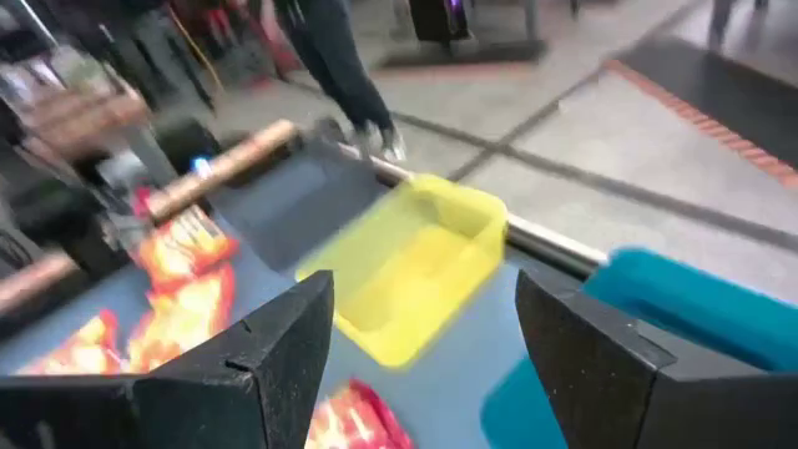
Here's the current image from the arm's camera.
Robot, how far forward along the gripper's axis is the yellow bin at pixel [418, 261] from your fingertips? -> around 0.309 m
